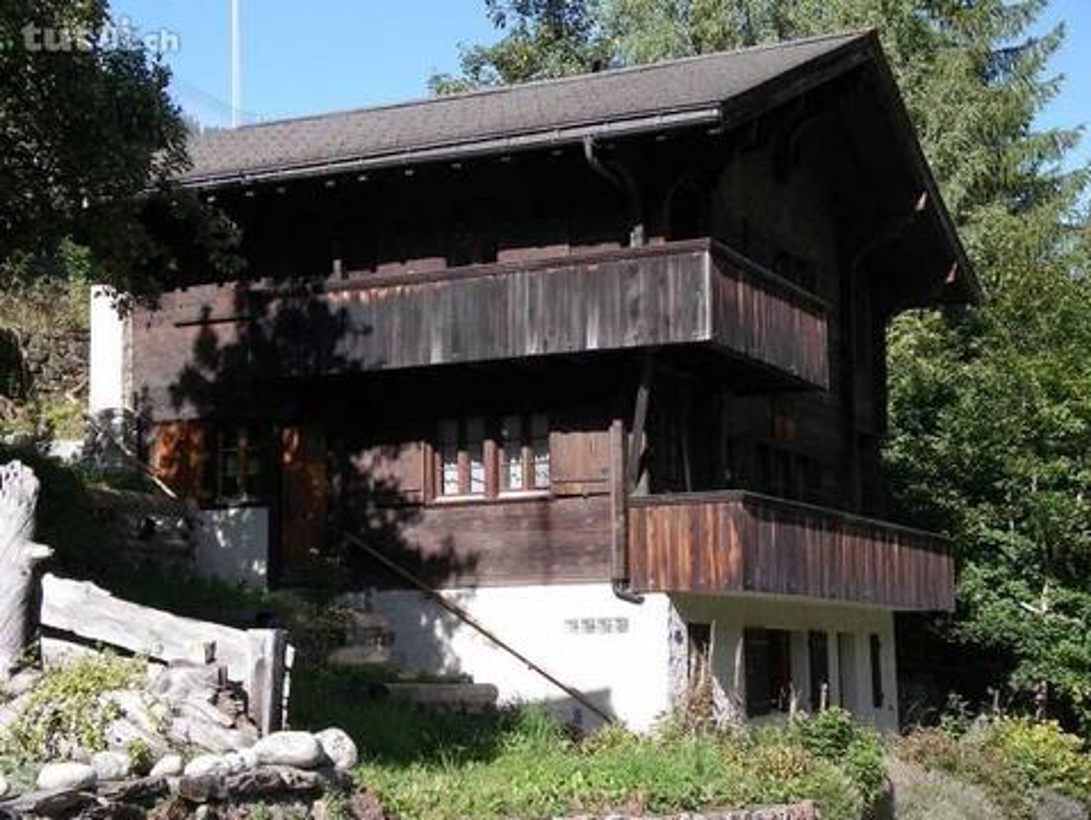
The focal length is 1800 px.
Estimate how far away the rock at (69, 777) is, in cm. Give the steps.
Opposite edges: (36, 778), (96, 773)
Real size ≈ 36.2 cm
Apparent size = sqrt((96 - 36)^2 + (778 - 773)^2) = 60 px
Depth = focal length * real size / apparent size = 1800 * 36.2 / 60 = 1086.0 cm
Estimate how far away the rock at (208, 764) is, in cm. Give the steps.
Opposite edges: (184, 768), (227, 765)
Real size ≈ 27.6 cm
Apparent size = sqrt((227 - 184)^2 + (768 - 765)^2) = 43 px
Depth = focal length * real size / apparent size = 1800 * 27.6 / 43 = 1155.3 cm
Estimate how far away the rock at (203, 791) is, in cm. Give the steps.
Opposite edges: (177, 786), (224, 786)
Real size ≈ 29.8 cm
Apparent size = 224 - 177 = 47 px
Depth = focal length * real size / apparent size = 1800 * 29.8 / 47 = 1141.3 cm
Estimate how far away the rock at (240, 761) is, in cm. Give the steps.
Opposite edges: (226, 766), (258, 758)
Real size ≈ 21.7 cm
Apparent size = sqrt((258 - 226)^2 + (766 - 758)^2) = 33 px
Depth = focal length * real size / apparent size = 1800 * 21.7 / 33 = 1183.6 cm
